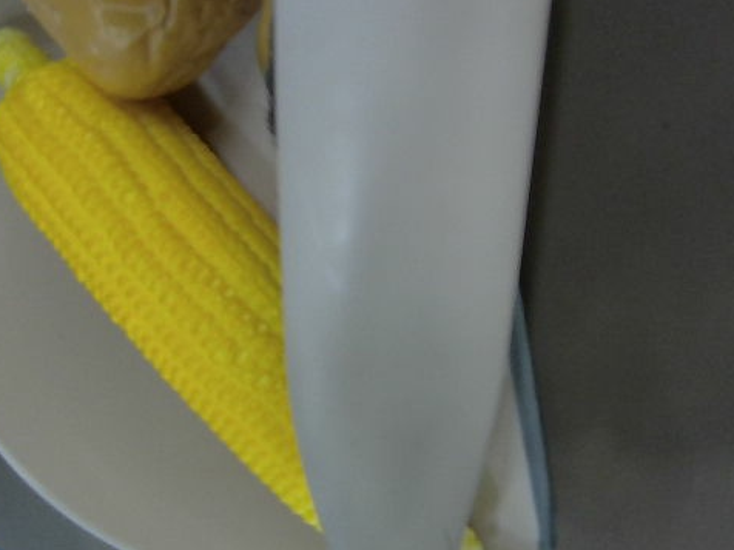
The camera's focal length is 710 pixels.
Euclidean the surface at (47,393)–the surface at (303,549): 10cm
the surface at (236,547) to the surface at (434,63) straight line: 16cm
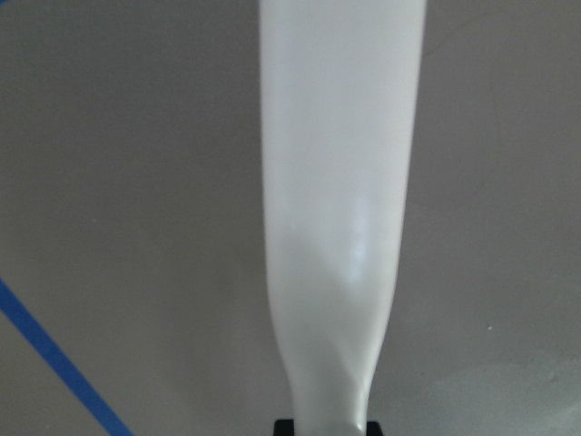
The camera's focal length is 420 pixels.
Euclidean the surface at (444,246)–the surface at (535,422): 14cm
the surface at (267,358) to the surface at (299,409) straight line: 7cm
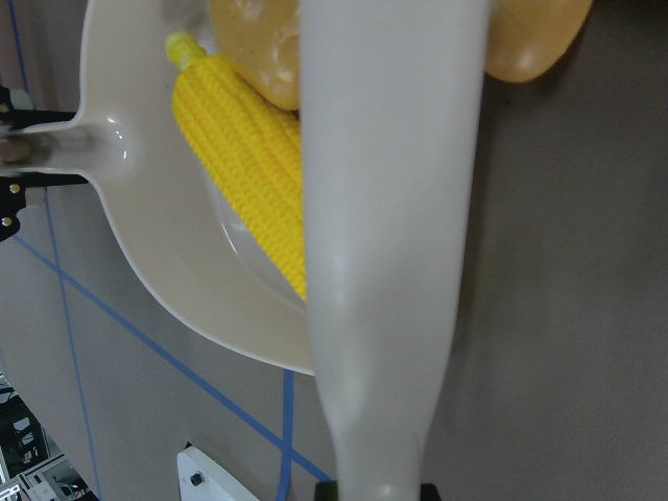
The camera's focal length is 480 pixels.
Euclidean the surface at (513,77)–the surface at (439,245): 8cm
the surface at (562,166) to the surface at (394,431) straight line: 12cm
